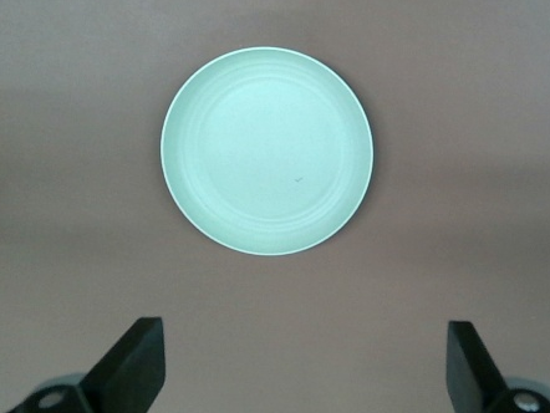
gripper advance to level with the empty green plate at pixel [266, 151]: 37.7 cm.
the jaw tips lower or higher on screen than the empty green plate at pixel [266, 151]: Lower.
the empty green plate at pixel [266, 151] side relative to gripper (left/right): Left.
